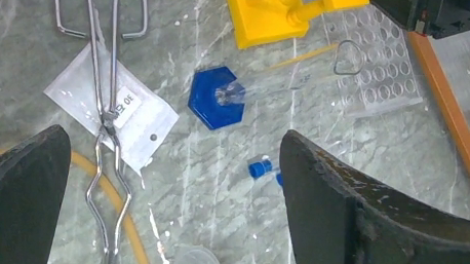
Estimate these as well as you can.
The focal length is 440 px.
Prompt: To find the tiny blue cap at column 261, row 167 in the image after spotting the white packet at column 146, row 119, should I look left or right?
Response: right

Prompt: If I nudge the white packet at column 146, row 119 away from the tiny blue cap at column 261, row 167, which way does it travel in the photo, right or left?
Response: left

